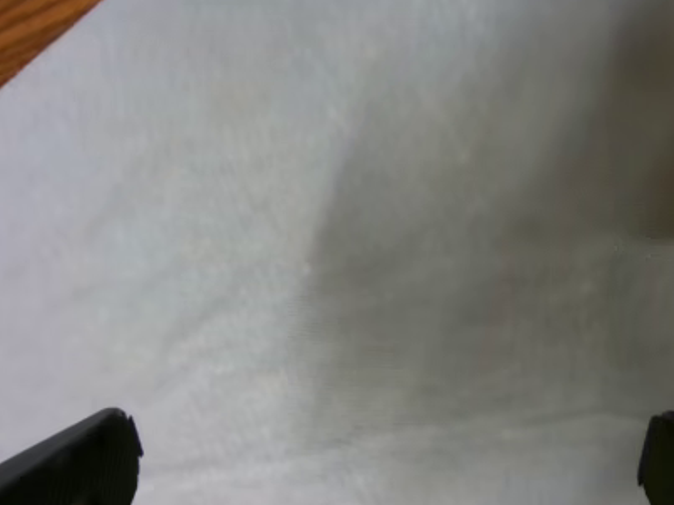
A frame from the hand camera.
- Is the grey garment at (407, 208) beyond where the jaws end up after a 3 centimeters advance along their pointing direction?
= yes
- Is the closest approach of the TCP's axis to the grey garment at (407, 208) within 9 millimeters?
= no
